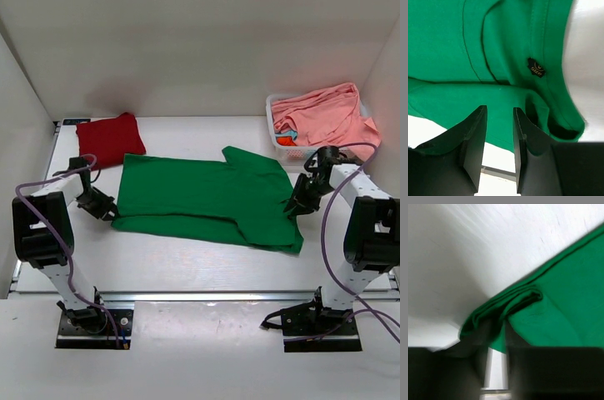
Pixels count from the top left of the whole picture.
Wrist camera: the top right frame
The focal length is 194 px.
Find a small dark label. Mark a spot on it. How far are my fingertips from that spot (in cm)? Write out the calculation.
Where the fingertips would meet: at (499, 111), depth ≈ 14.9 cm
Small dark label: at (536, 66), depth ≈ 16.4 cm
Ahead = object depth - fingertip depth = 16.4 - 14.9 = 1.5 cm
Right of the fingertips ≈ 3.1 cm
Down from the fingertips ≈ -3.6 cm
Distance = √(ahead² + right² + down²) = √(1.5² + 3.1² + (-3.6)²) = 5.0 cm
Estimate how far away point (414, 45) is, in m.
0.218
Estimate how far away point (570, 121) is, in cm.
19.5
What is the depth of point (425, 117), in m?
0.290
